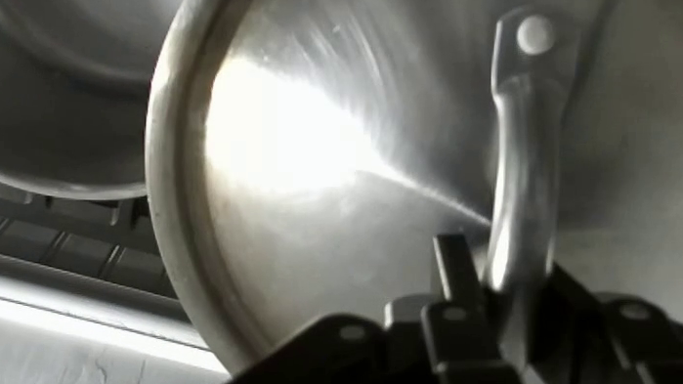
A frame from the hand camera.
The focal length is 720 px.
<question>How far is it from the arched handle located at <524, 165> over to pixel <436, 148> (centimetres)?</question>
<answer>Roughly 3.0 cm.</answer>
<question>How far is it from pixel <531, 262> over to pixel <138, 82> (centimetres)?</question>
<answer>Roughly 29.6 cm.</answer>
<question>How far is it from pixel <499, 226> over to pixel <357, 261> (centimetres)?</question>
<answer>Roughly 4.9 cm.</answer>
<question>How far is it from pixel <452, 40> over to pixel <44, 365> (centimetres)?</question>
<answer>Roughly 41.0 cm.</answer>
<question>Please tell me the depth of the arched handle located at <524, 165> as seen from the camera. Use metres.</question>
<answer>Its depth is about 0.150 m.</answer>
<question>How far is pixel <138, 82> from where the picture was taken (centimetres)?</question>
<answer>Looks like 39.0 cm.</answer>
